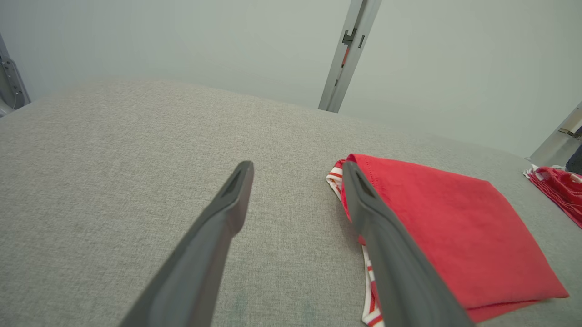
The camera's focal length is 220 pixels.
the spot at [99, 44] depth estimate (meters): 0.602
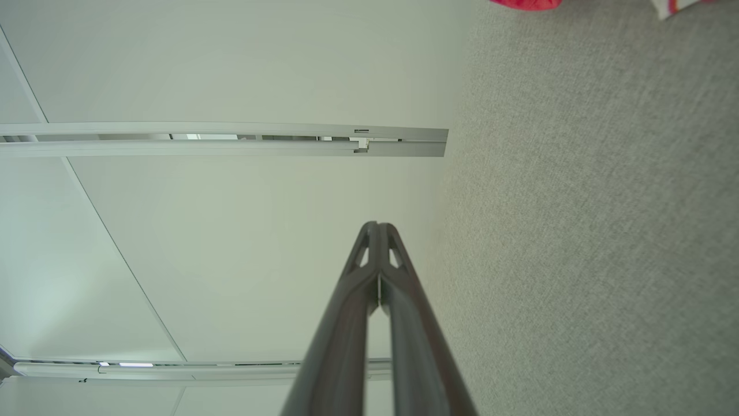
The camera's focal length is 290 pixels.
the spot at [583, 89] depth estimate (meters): 0.153
